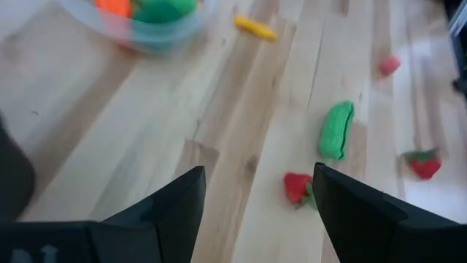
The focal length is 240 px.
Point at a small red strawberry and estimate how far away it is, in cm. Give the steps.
Pixel: (424, 161)
Edges: (422, 151), (425, 179)
Apparent span = sqrt((425 - 422)^2 + (179 - 151)^2) = 28 px
Physical span: about 3.6 cm
Depth = focal length * physical span / apparent span = 240 * 3.6 / 28 = 30.9 cm
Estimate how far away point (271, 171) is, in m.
0.264
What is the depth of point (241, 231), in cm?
22.9
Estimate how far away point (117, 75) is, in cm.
27.0
